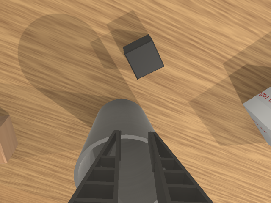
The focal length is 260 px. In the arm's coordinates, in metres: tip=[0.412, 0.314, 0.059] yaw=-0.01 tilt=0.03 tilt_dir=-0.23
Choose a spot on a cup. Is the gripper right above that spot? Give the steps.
Cup: at (132, 150)
Spot straight below the gripper: (126, 76)
Gap right in the picture ≈ 0.008 m
Gap up in the picture ≈ -0.073 m
Picture right, in the arm's axes = (cos(yaw), sin(yaw)) = (cos(-0.01), sin(-0.01)) = (1.000, -0.010)
Picture up, in the arm's axes = (-sin(yaw), cos(yaw)) = (0.010, 1.000)
Move = gap right × picture right + gap up × picture up = 0.008 × (1.000, -0.010) + (-0.073) × (0.010, 1.000) = (0.007, -0.073) m
Target = tip + move = (0.412, 0.314) + (0.007, -0.073) = (0.419, 0.241) m
Length of the move = √(0.007² + (-0.073)²) = 0.073 m
Lined up (within 0.02 m)? 0.073 ≥ 0.02, so no
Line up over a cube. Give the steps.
Cube: at (143, 56)
Spot straight below the gripper: (126, 76)
Gap right in the picture ≈ 0.012 m
Gap up in the picture ≈ 0.026 m
Picture right, in the arm's axes = (cos(yaw), sin(yaw)) = (cos(-0.01), sin(-0.01)) = (1.000, -0.010)
Picture up, in the arm's axes = (-sin(yaw), cos(yaw)) = (0.010, 1.000)
Move = gap right × picture right + gap up × picture up = 0.012 × (1.000, -0.010) + 0.026 × (0.010, 1.000) = (0.012, 0.026) m
Target = tip + move = (0.412, 0.314) + (0.012, 0.026) = (0.424, 0.340) m
Length of the move = √(0.012² + 0.026²) = 0.029 m
Lined up before the move (within 0.02 m)? 0.029 ≥ 0.02, so no
